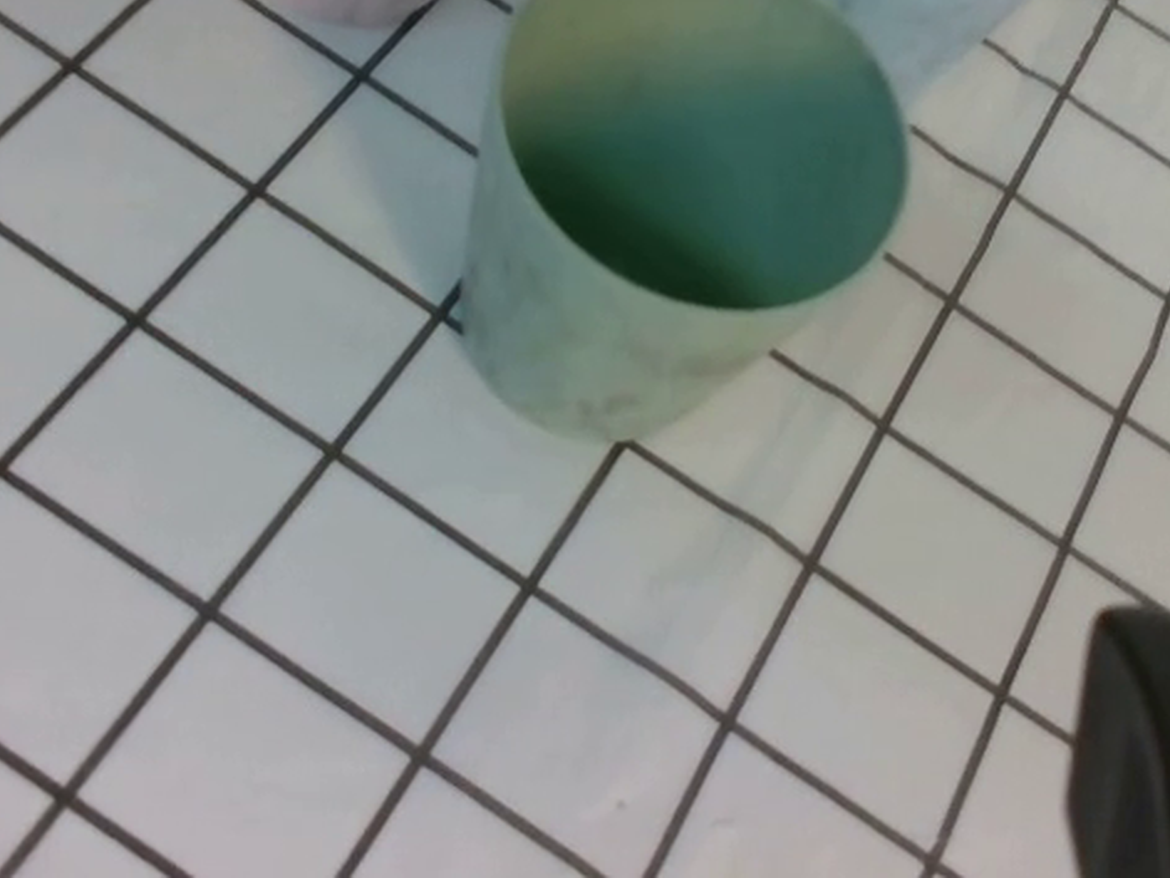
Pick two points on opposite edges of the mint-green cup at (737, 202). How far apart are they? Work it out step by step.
Physical size ≈ 7.5 cm
Edge pixels: (479, 171), (893, 222)
Size in the image = √((893 - 479)² + (222 - 171)²) = 417 px
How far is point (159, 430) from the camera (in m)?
0.30
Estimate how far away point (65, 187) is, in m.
0.32
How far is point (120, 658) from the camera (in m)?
0.28
